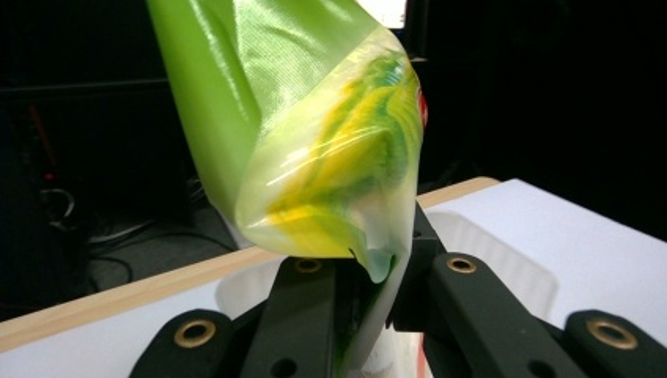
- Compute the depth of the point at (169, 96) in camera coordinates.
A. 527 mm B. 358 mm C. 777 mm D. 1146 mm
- D. 1146 mm
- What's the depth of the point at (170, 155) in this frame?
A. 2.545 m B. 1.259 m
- B. 1.259 m
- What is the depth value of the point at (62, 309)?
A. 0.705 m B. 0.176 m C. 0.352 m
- C. 0.352 m
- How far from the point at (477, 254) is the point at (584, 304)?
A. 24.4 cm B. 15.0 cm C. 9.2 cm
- B. 15.0 cm
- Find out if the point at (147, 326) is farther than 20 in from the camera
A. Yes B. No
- B. No
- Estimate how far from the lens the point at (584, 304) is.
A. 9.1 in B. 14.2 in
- B. 14.2 in
